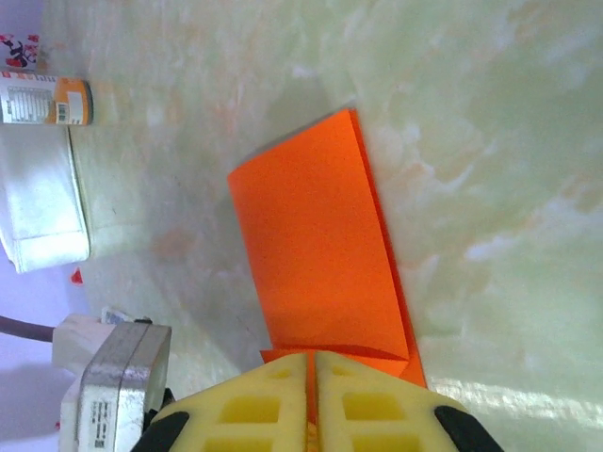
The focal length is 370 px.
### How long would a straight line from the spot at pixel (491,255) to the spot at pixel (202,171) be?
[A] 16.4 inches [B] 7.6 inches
B

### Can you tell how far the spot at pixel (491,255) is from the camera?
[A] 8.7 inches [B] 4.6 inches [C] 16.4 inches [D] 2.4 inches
B

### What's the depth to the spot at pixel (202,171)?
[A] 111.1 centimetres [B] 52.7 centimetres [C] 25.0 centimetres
C

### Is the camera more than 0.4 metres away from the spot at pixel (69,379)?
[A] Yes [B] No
A

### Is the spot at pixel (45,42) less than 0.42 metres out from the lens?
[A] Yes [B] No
B

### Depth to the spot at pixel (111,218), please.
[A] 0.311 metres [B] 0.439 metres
B

